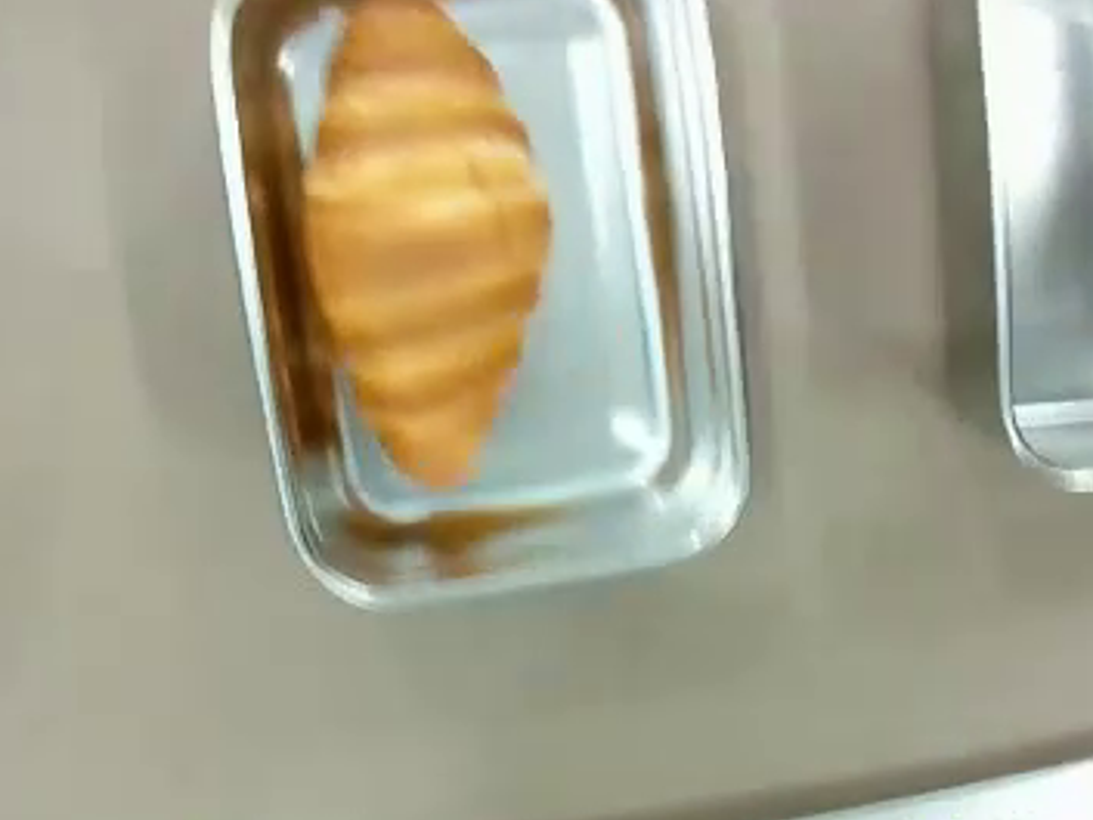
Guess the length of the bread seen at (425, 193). 11.5 centimetres
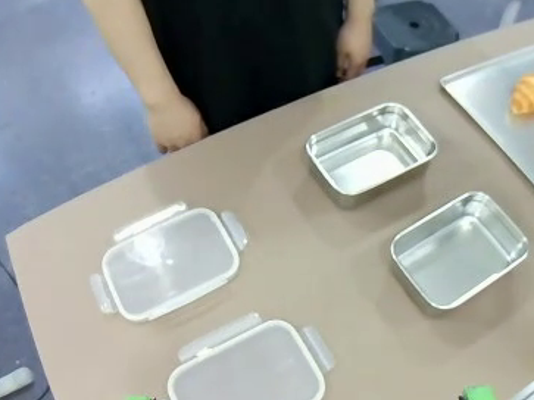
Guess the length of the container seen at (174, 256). 23.9 centimetres
